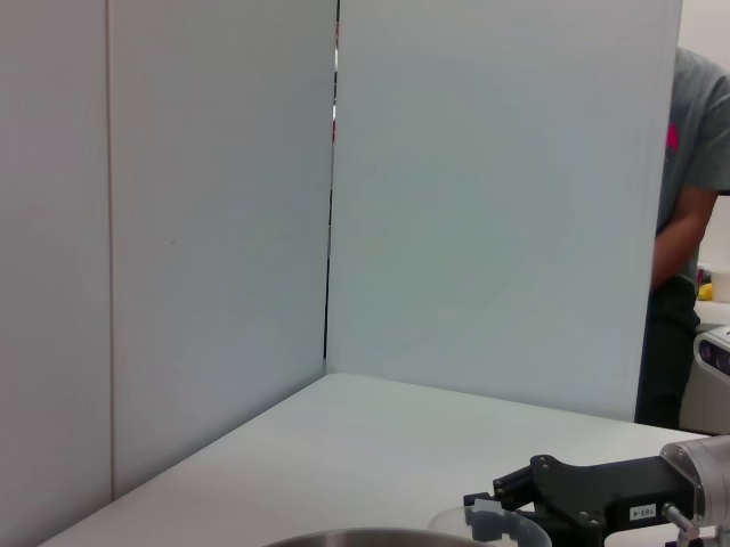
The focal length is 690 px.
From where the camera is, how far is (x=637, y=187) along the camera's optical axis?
78.3 centimetres

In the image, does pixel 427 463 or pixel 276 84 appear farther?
pixel 276 84

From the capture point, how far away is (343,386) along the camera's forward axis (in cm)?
90.2

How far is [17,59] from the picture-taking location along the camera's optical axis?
464 mm

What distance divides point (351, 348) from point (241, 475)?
1.094 feet

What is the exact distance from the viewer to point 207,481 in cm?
62.9

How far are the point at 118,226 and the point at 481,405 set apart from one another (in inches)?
19.40

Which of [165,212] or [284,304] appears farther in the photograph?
[284,304]

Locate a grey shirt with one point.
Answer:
(702, 143)

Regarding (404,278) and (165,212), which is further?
(404,278)

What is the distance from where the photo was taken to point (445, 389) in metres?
0.905

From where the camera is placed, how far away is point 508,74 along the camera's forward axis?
814 millimetres

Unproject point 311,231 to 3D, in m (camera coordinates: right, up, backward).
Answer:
(-0.058, 0.057, -0.881)

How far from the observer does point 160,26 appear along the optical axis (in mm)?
584

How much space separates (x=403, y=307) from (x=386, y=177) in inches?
6.73

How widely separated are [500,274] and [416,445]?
0.249 meters

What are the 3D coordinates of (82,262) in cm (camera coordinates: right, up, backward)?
(-21.0, 1.1, -53.6)

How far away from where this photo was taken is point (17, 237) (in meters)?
0.481
